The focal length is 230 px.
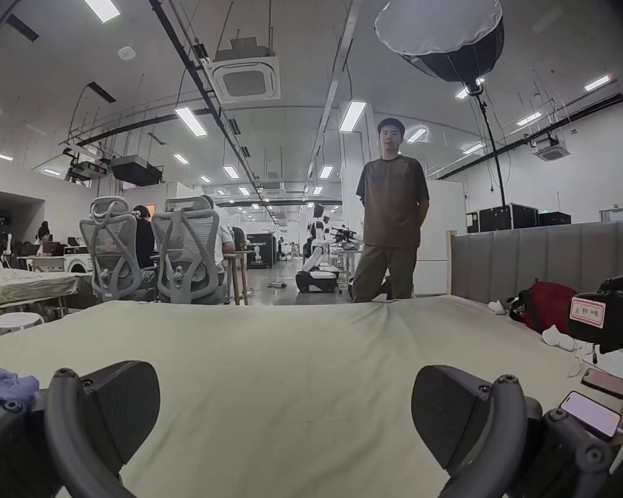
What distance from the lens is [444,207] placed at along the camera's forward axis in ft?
10.263

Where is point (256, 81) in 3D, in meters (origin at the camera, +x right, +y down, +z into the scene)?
(-0.752, -2.507, 2.785)

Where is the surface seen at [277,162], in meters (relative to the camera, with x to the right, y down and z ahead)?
(-1.196, -3.175, 7.959)

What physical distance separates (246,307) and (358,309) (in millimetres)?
523

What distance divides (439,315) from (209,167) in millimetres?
8560

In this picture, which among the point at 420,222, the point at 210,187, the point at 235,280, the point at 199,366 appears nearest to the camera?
the point at 199,366

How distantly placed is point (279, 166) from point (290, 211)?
180.3cm

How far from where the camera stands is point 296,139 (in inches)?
277.42

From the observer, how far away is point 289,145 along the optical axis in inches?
288.30

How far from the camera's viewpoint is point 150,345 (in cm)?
51.4

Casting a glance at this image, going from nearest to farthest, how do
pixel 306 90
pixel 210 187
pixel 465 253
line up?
pixel 465 253 → pixel 306 90 → pixel 210 187

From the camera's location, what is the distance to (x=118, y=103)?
12.380 feet

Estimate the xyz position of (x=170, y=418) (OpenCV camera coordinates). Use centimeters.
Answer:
(-22.0, 27.4, 25.6)

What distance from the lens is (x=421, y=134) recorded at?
6.659 metres

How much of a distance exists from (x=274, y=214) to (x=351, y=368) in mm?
7575

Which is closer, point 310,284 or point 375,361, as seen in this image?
point 375,361

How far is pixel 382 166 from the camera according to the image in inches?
58.10

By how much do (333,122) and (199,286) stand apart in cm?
655.3

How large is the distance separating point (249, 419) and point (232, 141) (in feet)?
22.055

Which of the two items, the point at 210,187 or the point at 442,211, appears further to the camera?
the point at 210,187

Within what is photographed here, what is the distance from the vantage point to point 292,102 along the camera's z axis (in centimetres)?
553.4

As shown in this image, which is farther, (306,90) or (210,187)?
(210,187)

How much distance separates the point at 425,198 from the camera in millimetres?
1410
